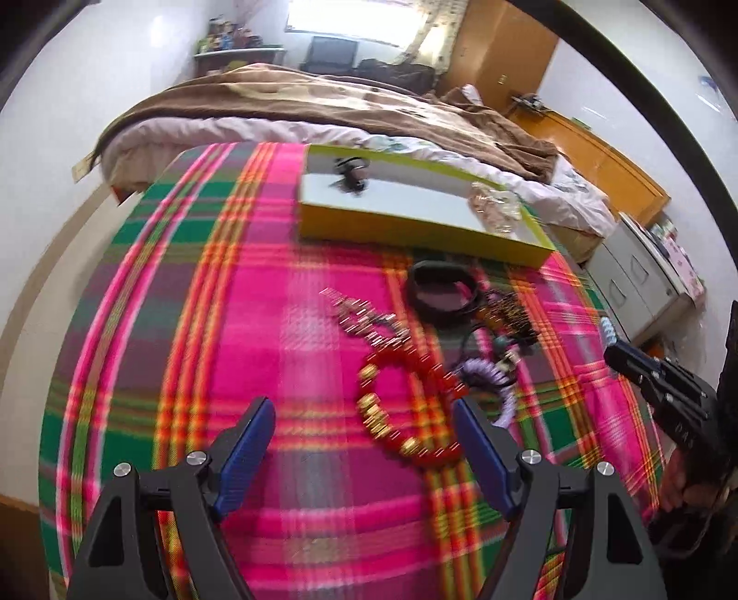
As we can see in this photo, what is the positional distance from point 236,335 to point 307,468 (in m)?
0.088

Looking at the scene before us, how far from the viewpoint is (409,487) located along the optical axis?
0.428 ft

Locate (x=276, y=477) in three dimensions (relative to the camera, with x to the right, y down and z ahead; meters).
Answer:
(-0.044, 0.076, 0.119)

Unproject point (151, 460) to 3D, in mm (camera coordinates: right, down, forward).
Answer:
(-111, 71, 102)

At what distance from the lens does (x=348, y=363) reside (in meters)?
0.167

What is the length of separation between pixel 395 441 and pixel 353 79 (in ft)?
6.690

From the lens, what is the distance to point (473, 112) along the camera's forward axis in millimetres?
1444

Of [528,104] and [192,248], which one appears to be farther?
[528,104]

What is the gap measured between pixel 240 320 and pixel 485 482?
0.158 meters

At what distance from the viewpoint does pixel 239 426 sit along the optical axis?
0.091 metres

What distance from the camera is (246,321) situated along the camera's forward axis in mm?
167

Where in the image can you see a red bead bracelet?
(406, 406)

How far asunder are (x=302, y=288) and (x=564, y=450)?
0.232m

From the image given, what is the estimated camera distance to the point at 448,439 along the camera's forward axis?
0.498 feet

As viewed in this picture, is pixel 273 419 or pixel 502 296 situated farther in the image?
pixel 502 296

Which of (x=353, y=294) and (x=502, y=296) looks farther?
(x=502, y=296)

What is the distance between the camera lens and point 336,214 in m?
0.209

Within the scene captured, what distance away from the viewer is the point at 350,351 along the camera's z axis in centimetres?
17.3
